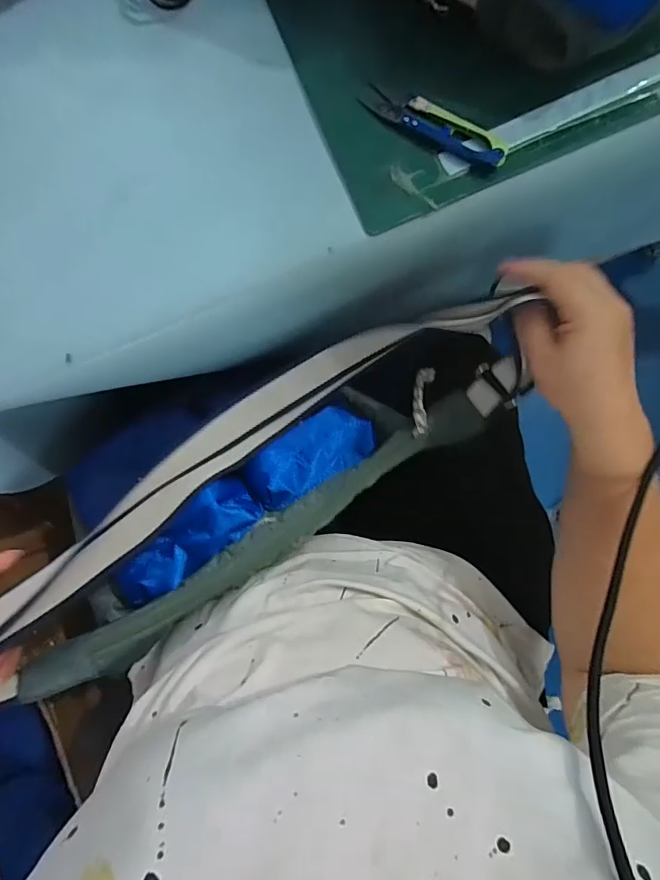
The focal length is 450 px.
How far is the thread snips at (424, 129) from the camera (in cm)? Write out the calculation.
Endpoints: (370, 87), (506, 155)
Physical span ≈ 11.1 cm
Span in pixels = √((506 - 370)² + (155 - 87)²) = 152 px
Distance from the camera = focal length · physical span / span in pixels = 450 · 11.1 / 152 = 32.9 cm
